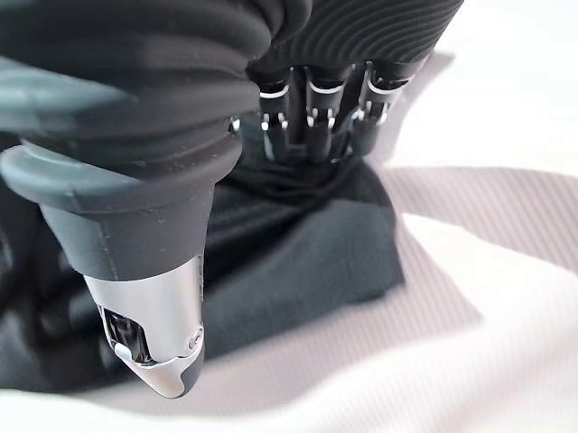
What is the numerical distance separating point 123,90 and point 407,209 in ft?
0.57

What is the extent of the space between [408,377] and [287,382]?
77 millimetres

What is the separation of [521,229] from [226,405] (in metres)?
0.21

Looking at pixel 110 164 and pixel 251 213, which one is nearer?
pixel 110 164

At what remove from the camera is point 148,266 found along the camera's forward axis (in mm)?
71

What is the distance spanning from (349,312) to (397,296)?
3.1 centimetres

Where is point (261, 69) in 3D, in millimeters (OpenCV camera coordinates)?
(-6, -58, 102)

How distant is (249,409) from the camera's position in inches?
7.59

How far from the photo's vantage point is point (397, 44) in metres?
0.09

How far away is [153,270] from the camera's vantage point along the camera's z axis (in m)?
0.07

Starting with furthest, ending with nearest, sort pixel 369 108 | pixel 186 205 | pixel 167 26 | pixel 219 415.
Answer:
pixel 219 415 > pixel 369 108 > pixel 186 205 > pixel 167 26

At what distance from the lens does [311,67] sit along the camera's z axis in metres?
0.11

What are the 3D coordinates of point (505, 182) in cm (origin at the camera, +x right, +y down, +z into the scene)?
(13.5, -2.8, 16.9)

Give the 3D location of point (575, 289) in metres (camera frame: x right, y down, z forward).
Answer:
(0.168, 0.033, 0.158)

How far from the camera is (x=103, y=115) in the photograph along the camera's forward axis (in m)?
0.05

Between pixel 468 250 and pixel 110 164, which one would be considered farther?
pixel 468 250

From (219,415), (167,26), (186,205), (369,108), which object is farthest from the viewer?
(219,415)

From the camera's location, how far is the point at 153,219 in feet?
0.21

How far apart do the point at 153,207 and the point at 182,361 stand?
0.196ft

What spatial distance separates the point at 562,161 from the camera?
16.2 cm

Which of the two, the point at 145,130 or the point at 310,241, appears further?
the point at 310,241

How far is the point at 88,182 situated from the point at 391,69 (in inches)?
4.37

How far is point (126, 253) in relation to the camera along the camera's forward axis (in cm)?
6.8
